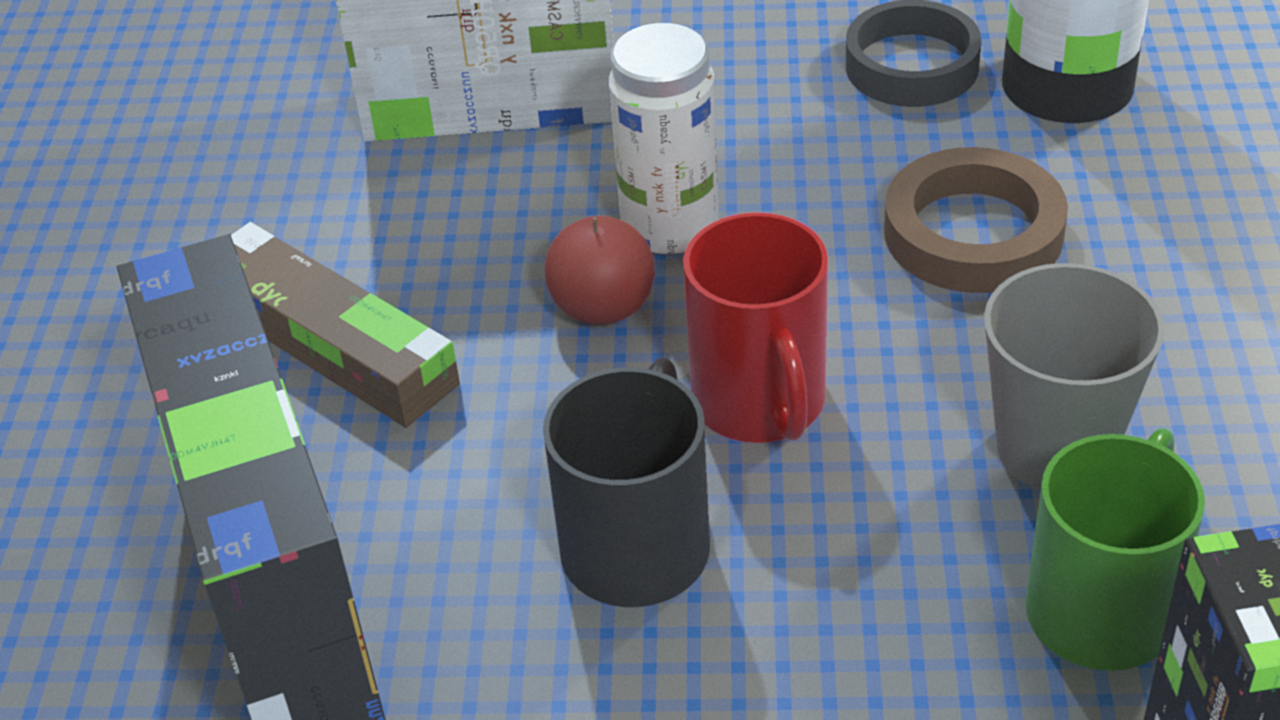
Q: Give me the range from the camera to the jar at 664,134. Answer in inches. Tell me briefly.
A: The camera is 42.9 in from the jar at 664,134.
Q: which of point 909,168 and point 599,474 does the camera see from farther away
Tell me briefly.
A: Point 909,168 is the more distant one.
Q: I'd like the distance from the camera to the mug at 632,518. Answer in inches. Tell me briefly.
A: It's 36.2 in away.
Q: How far is point 1228,662 from me, looking through this camera, in inches? Tell me briefly.
A: About 26.8 in.
Q: From the camera's point of view, which is nearer: point 874,358 or point 485,702? Tell me briefly.
A: I'd say point 485,702.
Q: Which of point 474,118 and point 398,460 is at the front, depth-wise? Tell me briefly.
A: Point 398,460.
Q: How far is point 485,702 from the mug at 632,518, in inches? Tell me briefly.
A: Around 4.7 in, point to point.
